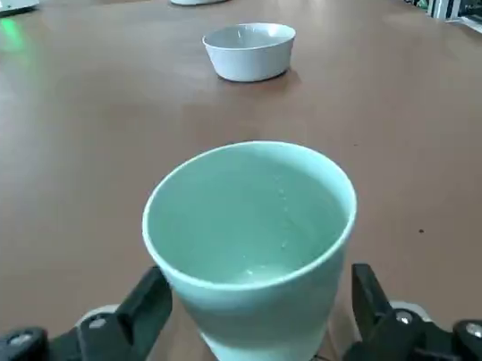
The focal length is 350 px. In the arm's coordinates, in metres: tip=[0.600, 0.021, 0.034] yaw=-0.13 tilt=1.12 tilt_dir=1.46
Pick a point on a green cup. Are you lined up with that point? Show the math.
Green cup: at (250, 237)
Spot straight below the gripper: (265, 284)
Offset right in the picture: about -0.008 m
Offset up in the picture: about 0.019 m
Picture right, in the arm's axes = (cos(yaw), sin(yaw)) = (cos(-0.13), sin(-0.13)) = (0.992, -0.130)
Picture up, in the arm's axes = (-sin(yaw), cos(yaw)) = (0.130, 0.992)
Move = offset right * picture right + offset up * picture up = -0.008 * (0.992, -0.130) + 0.019 * (0.130, 0.992) = (-0.005, 0.020) m
Goal = tip + move = (0.600, 0.021) + (-0.005, 0.020) = (0.595, 0.041) m
Length of the move = sqrt((-0.005)^2 + 0.020^2) = 0.021 m
Lined up (within 0.02 m)? 0.021 >= 0.02, so no
